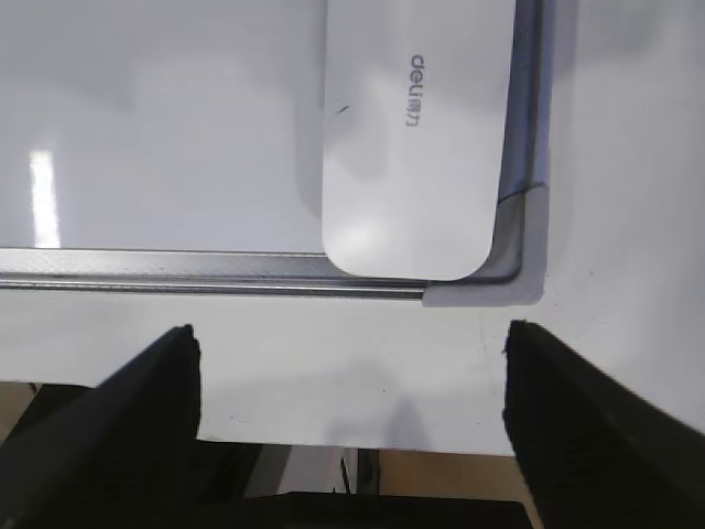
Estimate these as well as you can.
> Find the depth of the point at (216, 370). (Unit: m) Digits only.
0.249
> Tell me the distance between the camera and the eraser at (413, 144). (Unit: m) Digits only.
0.184
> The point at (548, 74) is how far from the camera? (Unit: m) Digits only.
0.209
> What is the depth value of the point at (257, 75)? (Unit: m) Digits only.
0.219
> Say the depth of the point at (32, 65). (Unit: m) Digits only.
0.223
